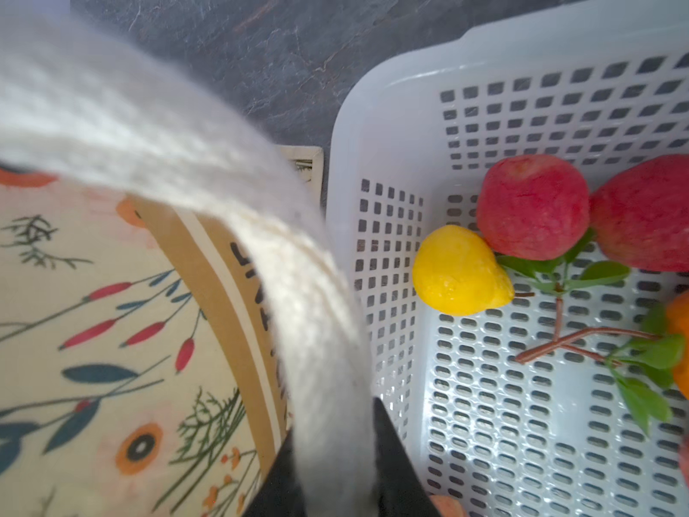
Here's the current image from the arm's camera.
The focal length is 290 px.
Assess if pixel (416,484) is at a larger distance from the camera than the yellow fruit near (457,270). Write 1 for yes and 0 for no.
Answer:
0
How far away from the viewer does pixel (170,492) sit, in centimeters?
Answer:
I'd estimate 10.4 cm.
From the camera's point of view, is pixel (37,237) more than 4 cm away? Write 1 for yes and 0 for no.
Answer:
1
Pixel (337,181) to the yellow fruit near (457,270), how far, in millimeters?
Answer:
That's roughly 85 mm.
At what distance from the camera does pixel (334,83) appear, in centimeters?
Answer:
26.6 cm from the camera.
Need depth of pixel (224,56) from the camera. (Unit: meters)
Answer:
Roughly 0.327 m.
